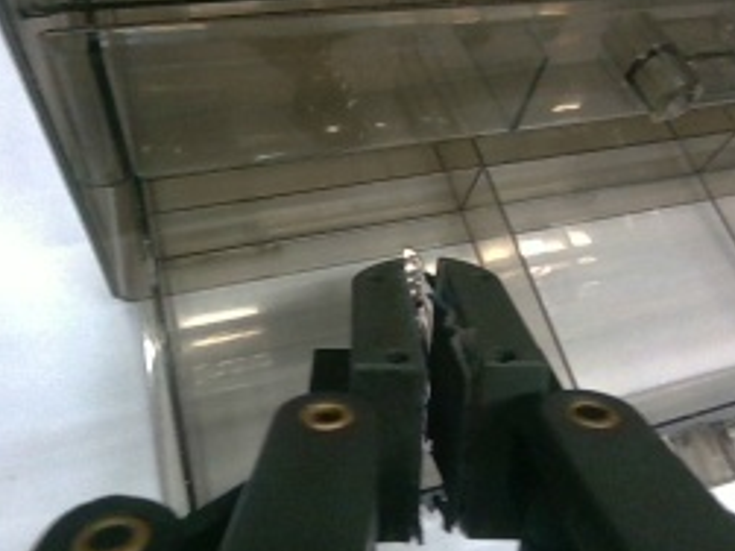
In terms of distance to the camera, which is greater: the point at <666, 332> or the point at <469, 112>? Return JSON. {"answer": "point at <666, 332>"}
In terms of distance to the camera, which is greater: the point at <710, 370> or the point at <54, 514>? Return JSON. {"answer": "point at <710, 370>"}
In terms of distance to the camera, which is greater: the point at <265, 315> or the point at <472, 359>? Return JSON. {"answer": "point at <265, 315>"}
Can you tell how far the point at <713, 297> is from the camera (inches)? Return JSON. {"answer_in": 6.4}
